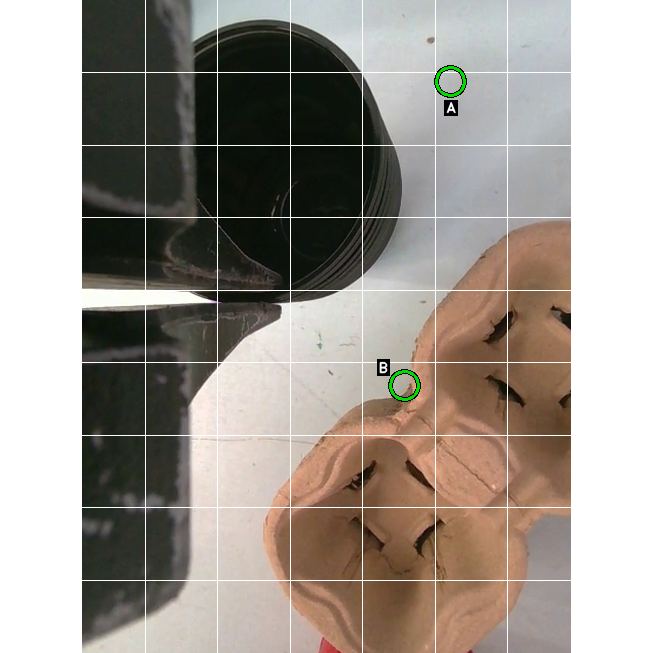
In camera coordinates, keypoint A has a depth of 24.4 cm.
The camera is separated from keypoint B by 27.2 cm.
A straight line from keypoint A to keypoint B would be 18.1 cm long.
